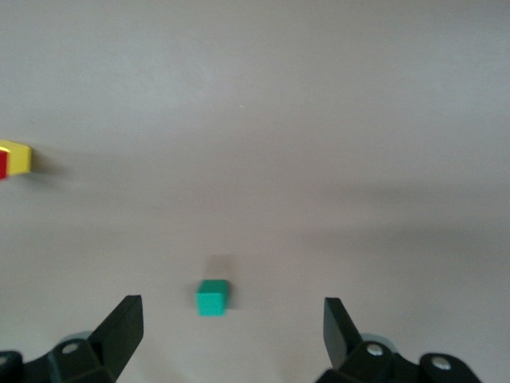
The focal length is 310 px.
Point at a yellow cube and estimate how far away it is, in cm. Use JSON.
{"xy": [17, 156], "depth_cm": 55.0}
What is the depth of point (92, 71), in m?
0.53
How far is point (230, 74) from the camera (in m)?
0.51
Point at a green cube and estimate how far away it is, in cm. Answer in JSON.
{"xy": [212, 298], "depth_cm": 55.2}
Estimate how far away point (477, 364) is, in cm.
59.6
